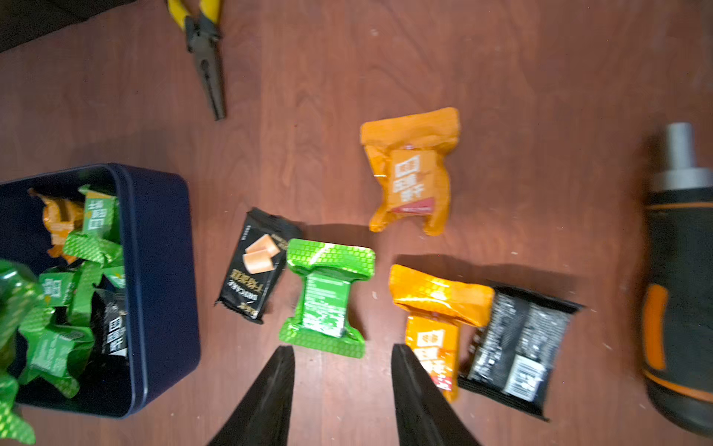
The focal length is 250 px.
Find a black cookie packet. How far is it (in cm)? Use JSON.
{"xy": [256, 268], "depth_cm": 20.7}
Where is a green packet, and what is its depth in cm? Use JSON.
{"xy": [330, 265], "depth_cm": 19.1}
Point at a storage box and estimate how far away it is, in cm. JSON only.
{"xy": [176, 346], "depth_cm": 21.3}
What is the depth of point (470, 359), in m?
0.174
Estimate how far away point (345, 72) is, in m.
0.203
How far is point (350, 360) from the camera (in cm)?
20.2
